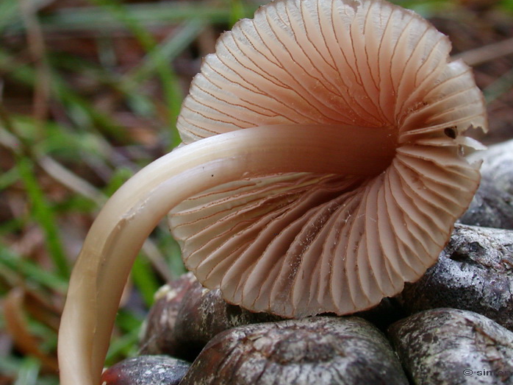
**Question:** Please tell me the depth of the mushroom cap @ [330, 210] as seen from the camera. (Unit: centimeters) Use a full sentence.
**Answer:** In camera coordinates, the mushroom cap @ [330, 210] has a depth of 7.9 cm.

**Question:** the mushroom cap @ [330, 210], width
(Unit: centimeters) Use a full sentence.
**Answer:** In reality, the mushroom cap @ [330, 210] is 2.7 cm wide.

